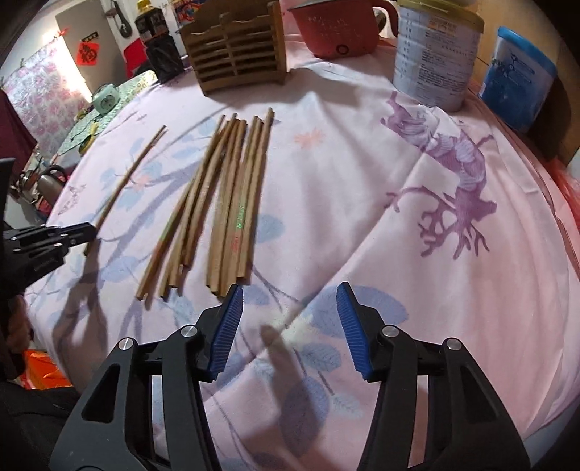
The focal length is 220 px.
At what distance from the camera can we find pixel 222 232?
6.74 inches

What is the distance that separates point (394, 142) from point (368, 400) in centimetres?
23.1

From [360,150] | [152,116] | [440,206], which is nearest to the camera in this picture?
[440,206]

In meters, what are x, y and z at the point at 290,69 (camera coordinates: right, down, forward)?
(-0.001, -0.283, 0.312)

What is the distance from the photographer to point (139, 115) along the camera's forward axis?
32.9 cm

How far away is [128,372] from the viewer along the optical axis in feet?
0.154

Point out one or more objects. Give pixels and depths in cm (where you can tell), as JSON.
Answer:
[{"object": "tall tin", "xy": [435, 54]}, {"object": "red pot", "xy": [334, 28]}, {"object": "holder", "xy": [236, 47], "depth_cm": 23.4}, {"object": "blue container", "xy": [518, 79]}]

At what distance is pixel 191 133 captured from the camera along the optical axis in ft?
0.831

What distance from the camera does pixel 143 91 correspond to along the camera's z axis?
1.297 feet

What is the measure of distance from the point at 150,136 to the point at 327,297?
1.105ft

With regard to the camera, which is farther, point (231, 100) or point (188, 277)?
point (231, 100)

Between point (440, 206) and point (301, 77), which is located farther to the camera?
point (301, 77)

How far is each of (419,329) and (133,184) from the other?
12.71 inches

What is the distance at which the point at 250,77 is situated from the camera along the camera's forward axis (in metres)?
0.282

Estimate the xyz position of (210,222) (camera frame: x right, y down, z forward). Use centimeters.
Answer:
(-6.8, -0.8, 18.0)

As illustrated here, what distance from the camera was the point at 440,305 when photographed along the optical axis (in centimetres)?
12.4

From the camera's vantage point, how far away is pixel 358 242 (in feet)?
0.513

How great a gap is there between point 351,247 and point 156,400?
184mm
